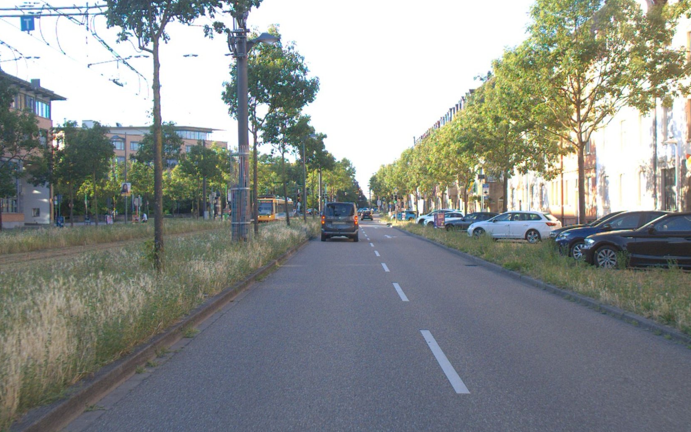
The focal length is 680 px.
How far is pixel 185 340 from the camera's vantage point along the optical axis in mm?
7973

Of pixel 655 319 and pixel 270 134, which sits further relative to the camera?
pixel 270 134

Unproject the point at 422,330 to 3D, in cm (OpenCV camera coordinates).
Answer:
(99, 140, 870)

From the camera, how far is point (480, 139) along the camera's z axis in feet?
119

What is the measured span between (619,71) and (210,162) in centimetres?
4595

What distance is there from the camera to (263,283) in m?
14.2

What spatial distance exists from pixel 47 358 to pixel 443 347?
4.10 metres

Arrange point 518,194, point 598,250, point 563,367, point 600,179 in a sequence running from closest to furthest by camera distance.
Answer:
point 563,367 < point 598,250 < point 600,179 < point 518,194

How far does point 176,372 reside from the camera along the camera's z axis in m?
6.42

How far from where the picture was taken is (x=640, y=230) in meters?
15.6

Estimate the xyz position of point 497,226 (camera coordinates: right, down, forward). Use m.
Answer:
(7.12, 0.45, 31.72)

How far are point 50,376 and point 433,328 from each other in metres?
5.04

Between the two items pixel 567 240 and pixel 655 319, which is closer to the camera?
pixel 655 319

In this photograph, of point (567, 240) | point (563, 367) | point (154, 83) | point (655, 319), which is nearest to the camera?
point (563, 367)

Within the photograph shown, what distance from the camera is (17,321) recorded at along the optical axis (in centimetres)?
610

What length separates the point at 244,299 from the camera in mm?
11527

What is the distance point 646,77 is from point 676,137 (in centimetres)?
1587

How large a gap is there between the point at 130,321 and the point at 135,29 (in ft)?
22.9

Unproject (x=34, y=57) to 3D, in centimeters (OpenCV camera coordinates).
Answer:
(-892, -432, 1942)

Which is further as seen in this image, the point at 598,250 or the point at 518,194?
the point at 518,194

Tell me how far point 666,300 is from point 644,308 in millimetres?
730

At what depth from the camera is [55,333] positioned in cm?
587

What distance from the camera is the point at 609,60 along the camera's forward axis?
23.0 metres
